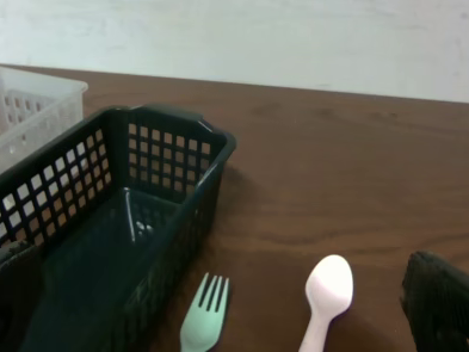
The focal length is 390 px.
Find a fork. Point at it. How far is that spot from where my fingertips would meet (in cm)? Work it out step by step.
Where the fingertips would meet: pixel (218, 277), depth ≈ 9.5 cm
Fork: pixel (203, 322), depth ≈ 26.4 cm
Forward = object depth - fingertip depth = 26.4 - 9.5 = 16.9 cm
Right of the fingertips ≈ -1.1 cm
Down from the fingertips ≈ 9.3 cm
Straight-line distance = √(forward² + right² + down²) = √(16.9² + (-1.1)² + 9.3²) = 19.3 cm
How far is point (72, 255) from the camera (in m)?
0.308
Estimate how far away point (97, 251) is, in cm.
31.4
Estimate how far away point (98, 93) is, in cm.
56.6
